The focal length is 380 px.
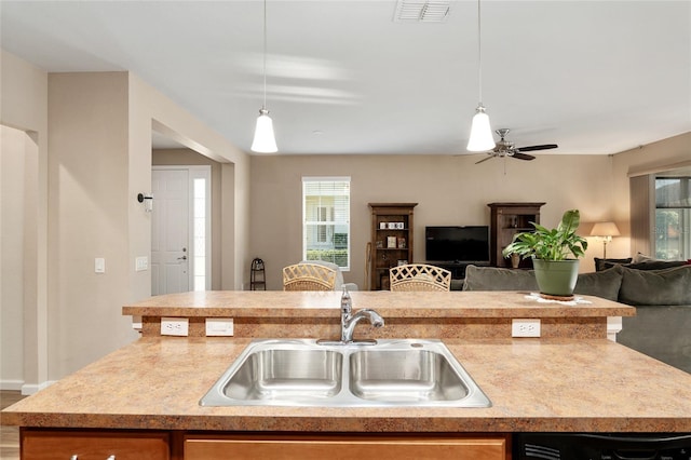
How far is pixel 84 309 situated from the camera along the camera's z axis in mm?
3188

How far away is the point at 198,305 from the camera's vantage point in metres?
1.67

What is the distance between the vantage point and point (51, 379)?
3.18m

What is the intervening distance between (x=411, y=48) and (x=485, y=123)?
3.58 feet

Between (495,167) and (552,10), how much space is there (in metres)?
4.74

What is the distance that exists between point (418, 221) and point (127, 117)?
489cm

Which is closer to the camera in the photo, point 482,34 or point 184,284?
point 482,34

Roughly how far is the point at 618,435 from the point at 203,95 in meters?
3.98

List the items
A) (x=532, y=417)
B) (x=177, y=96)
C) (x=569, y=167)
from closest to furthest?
(x=532, y=417) < (x=177, y=96) < (x=569, y=167)

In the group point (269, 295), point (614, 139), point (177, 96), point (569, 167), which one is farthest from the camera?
point (569, 167)

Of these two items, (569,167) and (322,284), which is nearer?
(322,284)

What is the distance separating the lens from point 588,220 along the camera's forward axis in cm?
677

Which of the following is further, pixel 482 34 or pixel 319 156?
pixel 319 156

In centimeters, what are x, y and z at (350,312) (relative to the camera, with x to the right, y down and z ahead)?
(2, 33, 154)

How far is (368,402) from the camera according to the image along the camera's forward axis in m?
1.03

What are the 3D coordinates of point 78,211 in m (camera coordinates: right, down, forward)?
(-2.24, -0.16, 3.19)

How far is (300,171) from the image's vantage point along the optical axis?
6.88m

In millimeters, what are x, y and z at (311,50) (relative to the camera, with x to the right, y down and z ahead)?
(-253, -1338, 2828)

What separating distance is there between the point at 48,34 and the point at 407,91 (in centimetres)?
285

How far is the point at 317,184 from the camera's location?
22.7ft

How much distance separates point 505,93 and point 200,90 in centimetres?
297

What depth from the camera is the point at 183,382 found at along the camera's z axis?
115 centimetres

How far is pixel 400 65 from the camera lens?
10.2ft
